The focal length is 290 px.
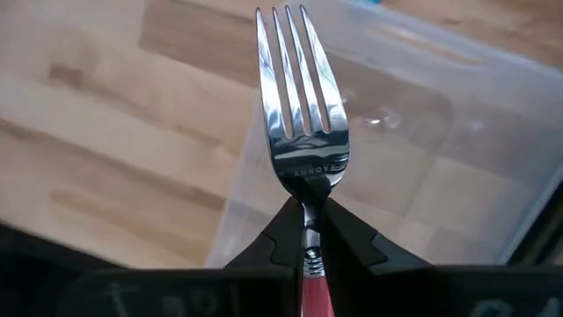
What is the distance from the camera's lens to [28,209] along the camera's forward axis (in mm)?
248

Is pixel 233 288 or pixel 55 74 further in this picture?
pixel 55 74

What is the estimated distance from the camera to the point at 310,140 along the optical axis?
0.10m

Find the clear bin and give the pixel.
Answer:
[422,151]

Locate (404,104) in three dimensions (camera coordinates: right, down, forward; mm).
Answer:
(81, -38, 197)

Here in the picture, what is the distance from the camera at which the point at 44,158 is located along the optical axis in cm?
23.4

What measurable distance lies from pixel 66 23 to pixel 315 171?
222mm

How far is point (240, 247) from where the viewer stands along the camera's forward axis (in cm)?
23.9

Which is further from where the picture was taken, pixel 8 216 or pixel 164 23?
pixel 8 216

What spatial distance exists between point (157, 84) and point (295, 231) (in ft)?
0.59

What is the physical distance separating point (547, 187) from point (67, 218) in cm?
38.4

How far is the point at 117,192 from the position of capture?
236 millimetres

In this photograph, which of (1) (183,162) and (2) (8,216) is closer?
(1) (183,162)

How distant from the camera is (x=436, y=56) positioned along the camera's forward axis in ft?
0.61

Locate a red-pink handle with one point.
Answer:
(317, 298)

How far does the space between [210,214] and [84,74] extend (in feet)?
0.47

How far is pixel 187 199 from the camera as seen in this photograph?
0.23m

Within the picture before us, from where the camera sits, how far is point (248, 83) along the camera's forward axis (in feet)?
0.67

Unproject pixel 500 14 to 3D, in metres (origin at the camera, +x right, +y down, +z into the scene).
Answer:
(0.134, -0.091, 0.177)
